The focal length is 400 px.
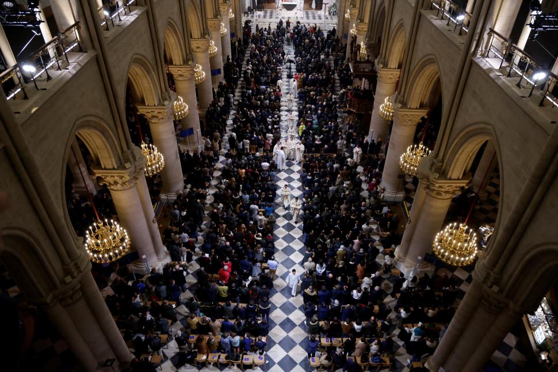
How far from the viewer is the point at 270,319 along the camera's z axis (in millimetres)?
12242

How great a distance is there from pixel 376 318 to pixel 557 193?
6.42 metres

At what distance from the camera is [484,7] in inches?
346

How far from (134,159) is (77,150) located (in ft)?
17.6

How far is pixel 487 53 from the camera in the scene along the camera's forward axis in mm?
9258

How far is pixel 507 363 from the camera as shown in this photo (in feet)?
35.7

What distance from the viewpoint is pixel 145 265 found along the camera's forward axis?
13031mm

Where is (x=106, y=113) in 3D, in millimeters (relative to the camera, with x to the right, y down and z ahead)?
(-4342, -1828, 10055)

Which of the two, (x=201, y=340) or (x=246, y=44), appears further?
(x=246, y=44)

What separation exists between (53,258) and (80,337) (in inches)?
92.9

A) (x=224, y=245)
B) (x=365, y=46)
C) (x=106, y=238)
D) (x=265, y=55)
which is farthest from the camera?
(x=265, y=55)

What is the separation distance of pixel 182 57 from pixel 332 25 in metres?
25.7

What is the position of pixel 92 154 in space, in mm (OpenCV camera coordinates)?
(-4954, -850, 10656)

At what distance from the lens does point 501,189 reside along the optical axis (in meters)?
8.37

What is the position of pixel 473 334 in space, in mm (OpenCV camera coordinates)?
(4424, 3378, 9094)

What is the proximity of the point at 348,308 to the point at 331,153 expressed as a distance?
890cm

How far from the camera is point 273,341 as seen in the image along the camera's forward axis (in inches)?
458

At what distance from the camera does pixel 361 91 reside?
20.5m

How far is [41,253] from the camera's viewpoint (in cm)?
729

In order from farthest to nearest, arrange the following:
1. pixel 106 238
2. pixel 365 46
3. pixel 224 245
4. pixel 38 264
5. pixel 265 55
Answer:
1. pixel 265 55
2. pixel 365 46
3. pixel 224 245
4. pixel 106 238
5. pixel 38 264

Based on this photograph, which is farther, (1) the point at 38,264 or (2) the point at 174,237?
(2) the point at 174,237

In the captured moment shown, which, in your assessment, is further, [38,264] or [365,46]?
[365,46]

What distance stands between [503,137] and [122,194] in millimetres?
9809
